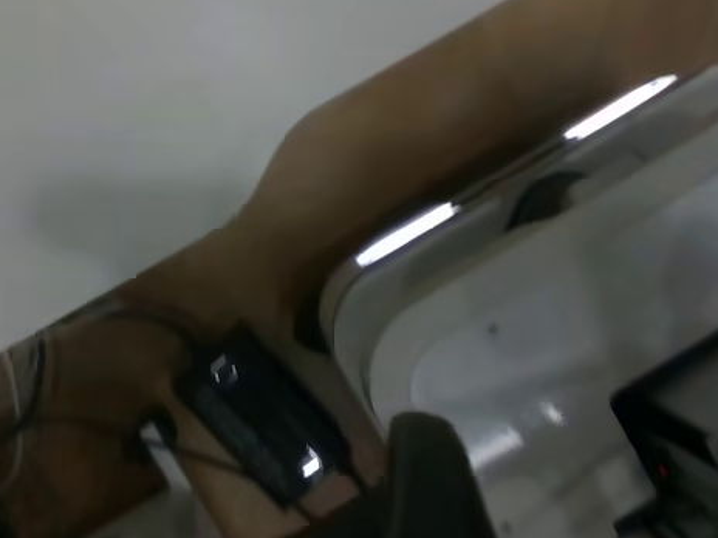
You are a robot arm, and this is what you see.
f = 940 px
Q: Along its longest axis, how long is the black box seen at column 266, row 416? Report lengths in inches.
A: About 9.7 in.
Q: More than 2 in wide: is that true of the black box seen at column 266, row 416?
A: Yes.
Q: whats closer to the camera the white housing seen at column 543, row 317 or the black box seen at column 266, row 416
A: The white housing is closer to the camera.
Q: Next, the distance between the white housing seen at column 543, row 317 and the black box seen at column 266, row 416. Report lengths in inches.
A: My estimate is 25.6 in.
